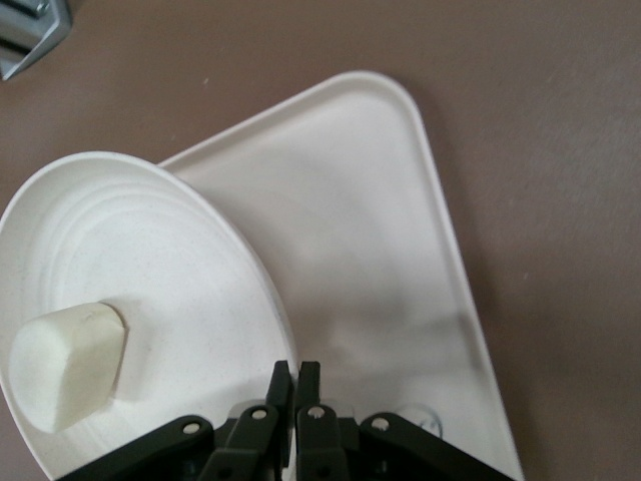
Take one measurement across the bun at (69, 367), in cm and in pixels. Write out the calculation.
Real size ~ 6.1 cm
Edge pixels: (54, 311), (83, 418)
Size in pixels = sqrt((83 - 54)**2 + (418 - 311)**2) = 111 px
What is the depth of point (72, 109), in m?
0.286
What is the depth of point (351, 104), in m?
0.184
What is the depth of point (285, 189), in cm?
20.2
